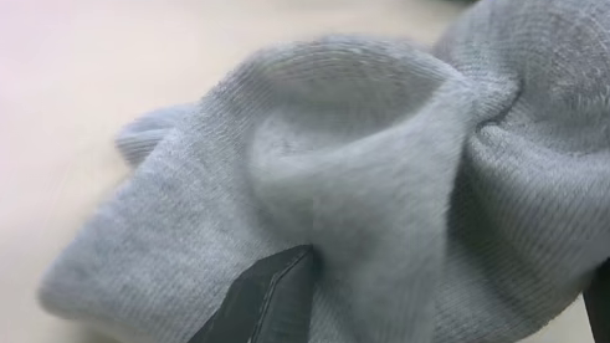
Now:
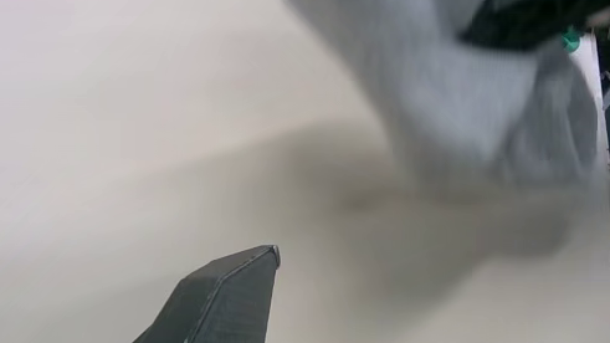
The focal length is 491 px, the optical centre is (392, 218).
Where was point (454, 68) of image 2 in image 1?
moved
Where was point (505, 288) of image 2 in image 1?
hidden
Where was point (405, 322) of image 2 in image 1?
hidden
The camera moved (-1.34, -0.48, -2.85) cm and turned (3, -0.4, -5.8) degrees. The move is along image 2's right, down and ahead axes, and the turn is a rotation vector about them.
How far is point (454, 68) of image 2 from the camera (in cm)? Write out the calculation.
Match in image 1: it moved, so can't triangulate
Depth: about 15.7 cm
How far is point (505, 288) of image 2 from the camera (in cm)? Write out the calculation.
Match in image 1: hidden, so can't triangulate
Depth: about 19.4 cm
